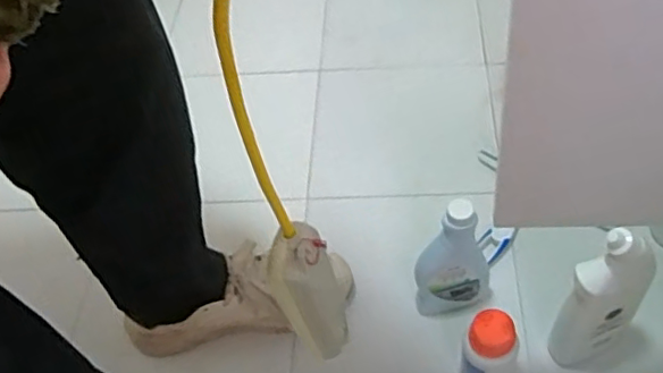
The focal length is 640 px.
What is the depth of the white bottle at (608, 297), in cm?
71.1
